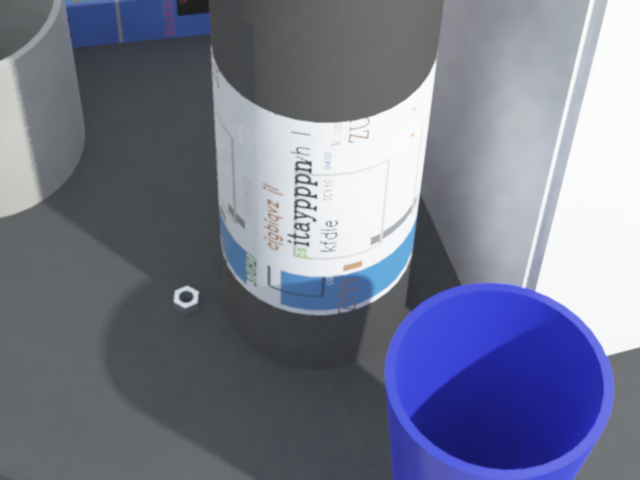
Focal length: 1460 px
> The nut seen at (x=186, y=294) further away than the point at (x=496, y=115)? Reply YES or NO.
YES
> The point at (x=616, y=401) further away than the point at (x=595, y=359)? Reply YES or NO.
YES
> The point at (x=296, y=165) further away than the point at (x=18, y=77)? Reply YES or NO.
NO
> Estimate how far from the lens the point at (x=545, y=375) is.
approx. 496 mm
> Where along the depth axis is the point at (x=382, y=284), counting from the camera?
approx. 553 mm
